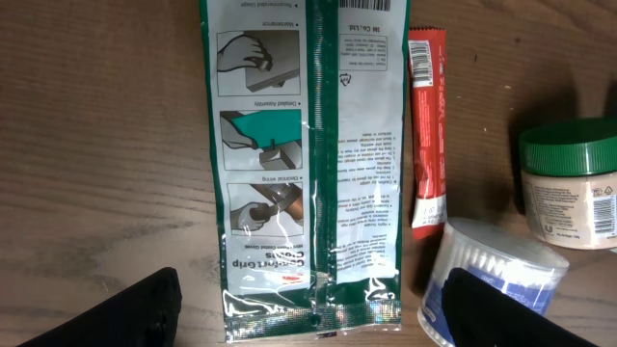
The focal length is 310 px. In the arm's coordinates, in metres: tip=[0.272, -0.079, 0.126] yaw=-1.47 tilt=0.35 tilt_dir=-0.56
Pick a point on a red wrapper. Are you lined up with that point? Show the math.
Red wrapper: at (427, 39)
Where the gripper would land: (271, 192)
Gap right in the image ≈ 0.112 m
Gap up in the image ≈ 0.105 m
Image right, in the arm's axes = (cos(yaw), sin(yaw)) = (cos(-1.47), sin(-1.47)) = (0.101, -0.995)
Image up, in the arm's axes = (-sin(yaw), cos(yaw)) = (0.995, 0.101)
Move = gap right × image right + gap up × image up = 0.112 × (0.101, -0.995) + 0.105 × (0.995, 0.101) = (0.116, -0.101) m
New position = tip + move = (0.272, -0.079) + (0.116, -0.101) = (0.388, -0.180) m
Distance to move = √(0.116² + (-0.101)²) = 0.154 m
Lined up (within 0.02 m)? 0.154 ≥ 0.02, so no
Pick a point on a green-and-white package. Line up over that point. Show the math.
Green-and-white package: at (307, 57)
Where the gripper would land: (271, 192)
Gap right in the image ≈ 0.023 m
Gap up in the image ≈ 0.086 m
Image right, in the arm's axes = (cos(yaw), sin(yaw)) = (cos(-1.47), sin(-1.47)) = (0.101, -0.995)
Image up, in the arm's axes = (-sin(yaw), cos(yaw)) = (0.995, 0.101)
Move = gap right × image right + gap up × image up = 0.023 × (0.101, -0.995) + 0.086 × (0.995, 0.101) = (0.088, -0.014) m
New position = tip + move = (0.272, -0.079) + (0.088, -0.014) = (0.360, -0.093) m
Distance to move = √(0.088² + (-0.014)²) = 0.089 m
Lined up already (within 0.02 m)? 0.089 ≥ 0.02, so no
